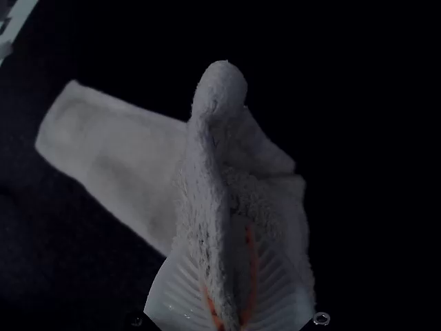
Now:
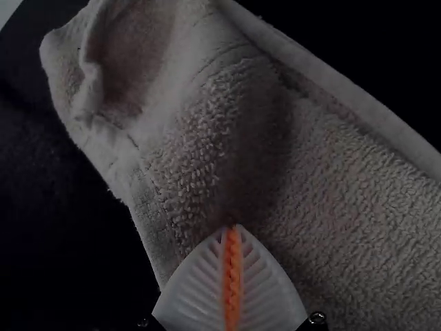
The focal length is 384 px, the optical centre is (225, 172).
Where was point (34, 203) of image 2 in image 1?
[22, 228]
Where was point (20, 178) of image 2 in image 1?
[10, 220]
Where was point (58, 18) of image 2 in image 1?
[8, 124]
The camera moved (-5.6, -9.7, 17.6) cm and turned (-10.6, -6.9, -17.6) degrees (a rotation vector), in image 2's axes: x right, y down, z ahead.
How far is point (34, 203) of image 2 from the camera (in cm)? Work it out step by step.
In image 1: (22, 228)
Lens distortion: too large to triangulate
Depth ≈ 23.5 cm
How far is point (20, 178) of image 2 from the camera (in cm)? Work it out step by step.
In image 1: (10, 220)
Lens distortion: too large to triangulate
Depth ≈ 25.2 cm
